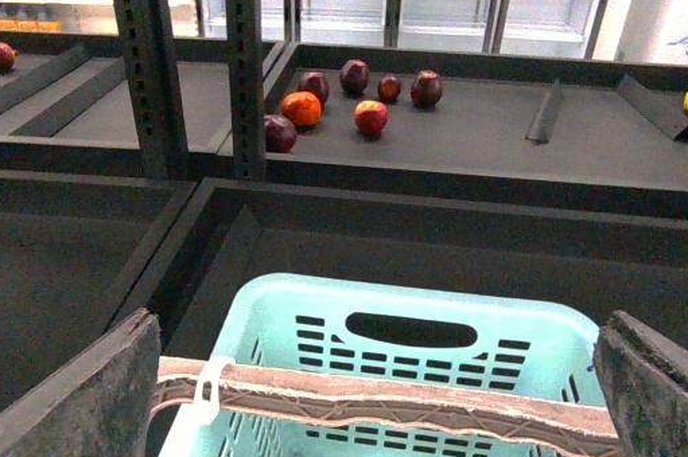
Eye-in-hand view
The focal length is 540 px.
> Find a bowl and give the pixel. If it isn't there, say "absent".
absent
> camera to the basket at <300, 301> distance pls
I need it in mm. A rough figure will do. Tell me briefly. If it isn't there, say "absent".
Around 455mm.
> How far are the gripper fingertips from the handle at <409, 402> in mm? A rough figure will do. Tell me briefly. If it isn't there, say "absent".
119mm, roughly.
